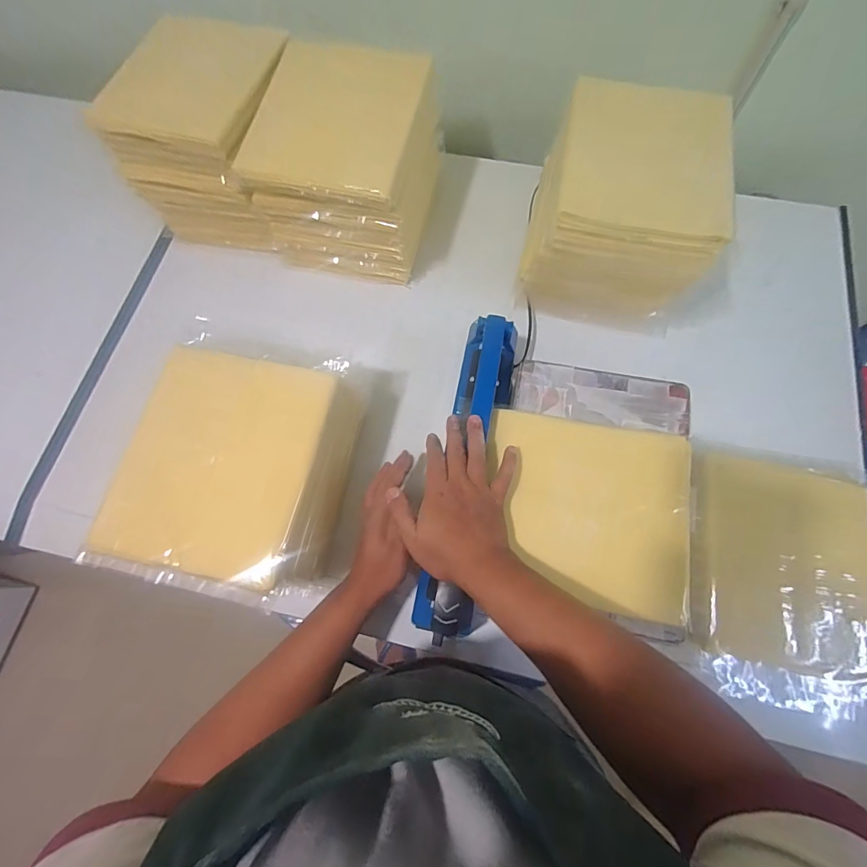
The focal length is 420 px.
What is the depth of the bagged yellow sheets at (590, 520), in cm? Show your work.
Edges: (615, 428), (615, 617)
Actual span: about 21.0 cm
Span in the image = 617 - 428 = 189 px
Distance from the camera = focal length * actual span / span in the image = 420 * 21.0 / 189 = 46.7 cm
